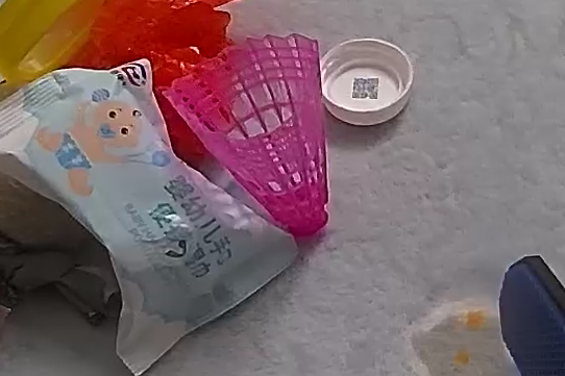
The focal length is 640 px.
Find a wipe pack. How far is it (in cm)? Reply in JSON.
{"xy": [80, 136], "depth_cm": 20.7}
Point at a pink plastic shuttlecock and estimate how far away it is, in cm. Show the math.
Position in the image: (248, 103)
Edge pixels: (203, 143), (324, 133)
Size in pixels = √((324 - 203)² + (143 - 133)²) = 121 px
True size ≈ 4.2 cm
Depth = focal length · true size / size in pixels = 640 · 4.2 / 121 = 22.2 cm
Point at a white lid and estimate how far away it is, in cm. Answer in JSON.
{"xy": [364, 80], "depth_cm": 27.5}
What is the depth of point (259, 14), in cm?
31.8
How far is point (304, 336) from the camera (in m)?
0.212
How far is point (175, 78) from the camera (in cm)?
24.3
